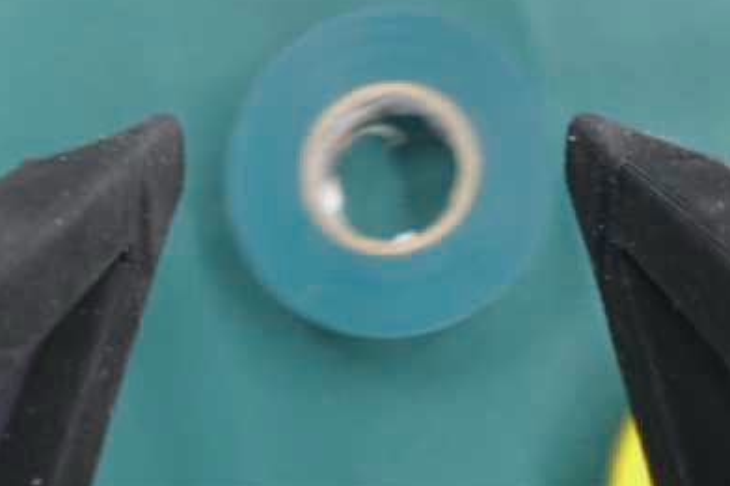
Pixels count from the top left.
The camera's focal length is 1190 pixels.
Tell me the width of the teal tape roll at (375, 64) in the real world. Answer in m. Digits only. 0.070
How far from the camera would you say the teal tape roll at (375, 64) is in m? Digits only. 0.261
